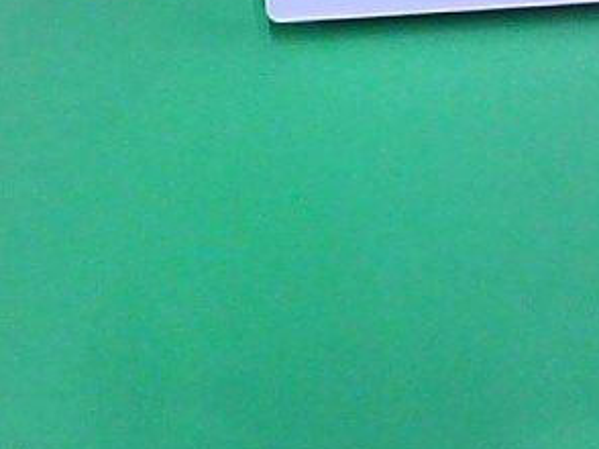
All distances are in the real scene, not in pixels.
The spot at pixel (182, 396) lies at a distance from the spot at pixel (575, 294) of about 17.6 centimetres.
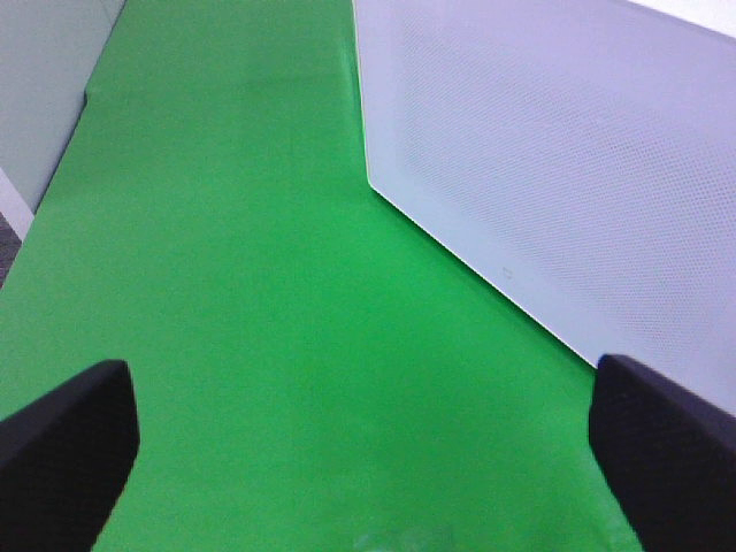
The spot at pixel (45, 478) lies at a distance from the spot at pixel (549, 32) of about 29.7 centimetres.
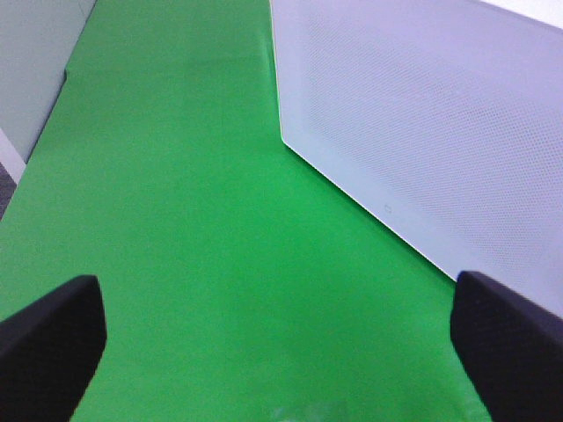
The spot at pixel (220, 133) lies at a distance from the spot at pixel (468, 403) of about 42.2 centimetres.
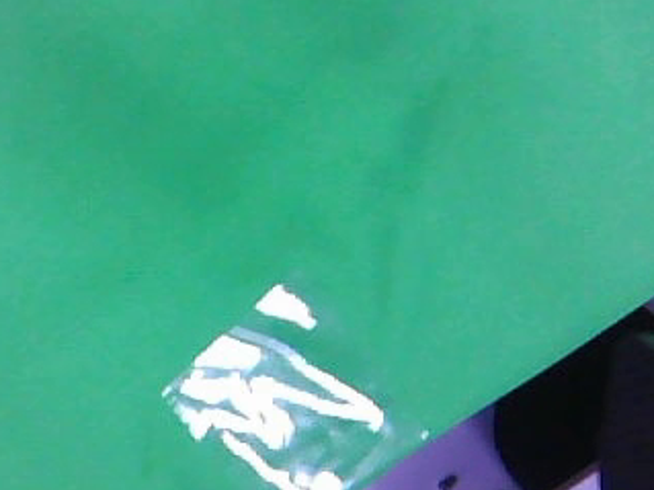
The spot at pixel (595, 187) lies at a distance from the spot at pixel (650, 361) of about 21.3 centimetres.
